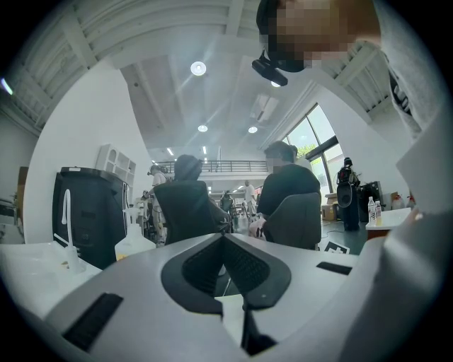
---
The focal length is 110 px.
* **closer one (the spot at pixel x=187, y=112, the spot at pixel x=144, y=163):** spot at pixel x=144, y=163
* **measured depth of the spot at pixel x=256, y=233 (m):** 0.95
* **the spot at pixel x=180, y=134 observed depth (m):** 5.63
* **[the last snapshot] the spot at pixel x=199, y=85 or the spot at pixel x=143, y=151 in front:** spot at pixel x=143, y=151
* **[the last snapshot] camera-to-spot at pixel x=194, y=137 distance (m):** 5.88
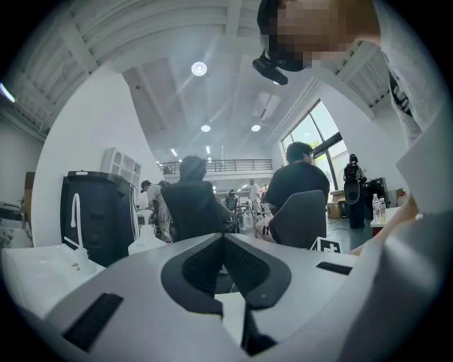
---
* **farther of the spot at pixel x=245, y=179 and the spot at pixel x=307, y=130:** spot at pixel x=245, y=179
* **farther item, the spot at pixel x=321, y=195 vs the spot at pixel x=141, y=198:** spot at pixel x=141, y=198
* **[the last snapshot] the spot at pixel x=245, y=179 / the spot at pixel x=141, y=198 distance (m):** 5.10
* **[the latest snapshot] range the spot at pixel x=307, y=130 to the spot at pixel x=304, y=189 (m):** 5.11
